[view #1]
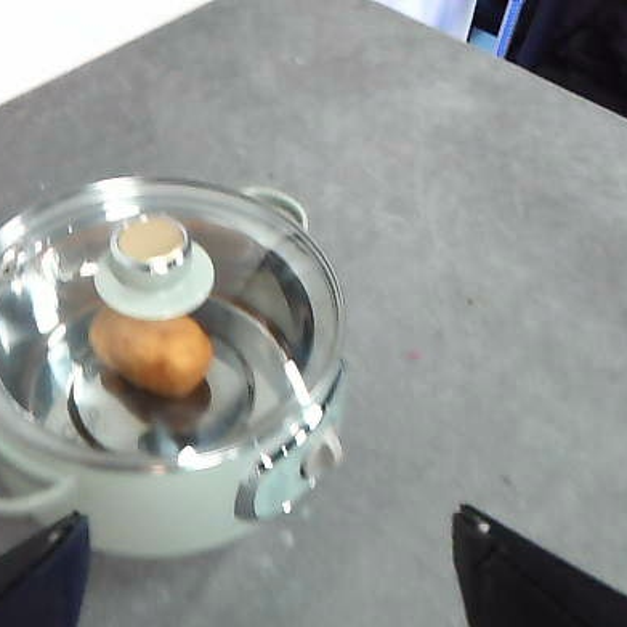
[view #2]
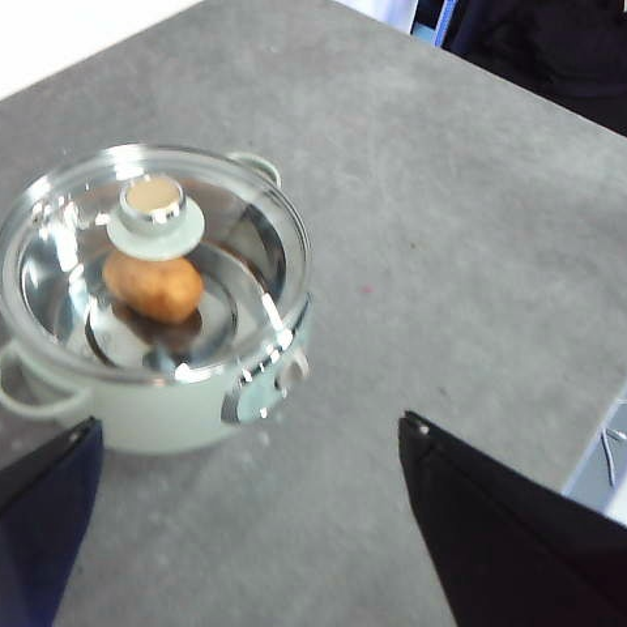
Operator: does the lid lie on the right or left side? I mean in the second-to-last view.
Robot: Left.
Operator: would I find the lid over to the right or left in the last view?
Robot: Left.
